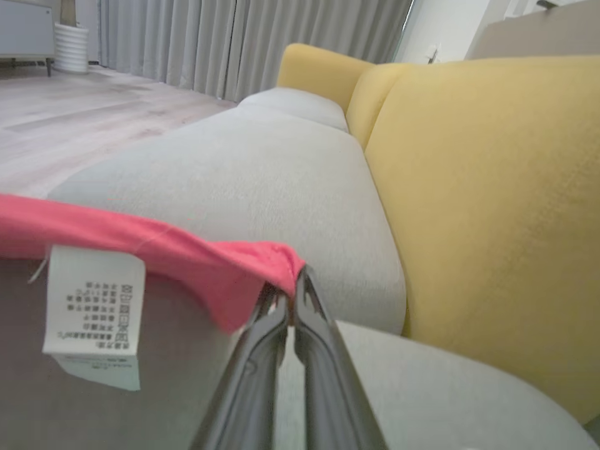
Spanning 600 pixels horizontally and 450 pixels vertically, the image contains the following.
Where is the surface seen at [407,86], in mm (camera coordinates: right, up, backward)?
(341, 440, -1026)

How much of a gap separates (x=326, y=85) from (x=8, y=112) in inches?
77.69

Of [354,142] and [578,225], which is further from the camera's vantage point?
[354,142]

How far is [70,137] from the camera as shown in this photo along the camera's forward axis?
141.8 centimetres

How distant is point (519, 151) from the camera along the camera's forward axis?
36.3cm

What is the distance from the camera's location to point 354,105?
6.529 ft

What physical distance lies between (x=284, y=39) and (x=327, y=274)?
3.258m

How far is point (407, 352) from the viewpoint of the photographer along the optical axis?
28.4 cm

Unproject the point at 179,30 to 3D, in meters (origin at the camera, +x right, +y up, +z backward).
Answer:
(-1.192, 1.910, -3.097)

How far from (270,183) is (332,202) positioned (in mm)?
118

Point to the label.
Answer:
[94, 306]

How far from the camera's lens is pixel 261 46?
10.228 feet

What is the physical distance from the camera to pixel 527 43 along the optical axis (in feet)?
3.213

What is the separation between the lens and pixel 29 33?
6.739 ft

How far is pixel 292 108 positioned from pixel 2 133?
128.7 cm

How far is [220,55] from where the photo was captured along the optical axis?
3.174 meters

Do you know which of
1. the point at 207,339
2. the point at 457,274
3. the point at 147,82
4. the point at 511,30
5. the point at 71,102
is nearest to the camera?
the point at 207,339

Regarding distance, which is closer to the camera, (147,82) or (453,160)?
(453,160)
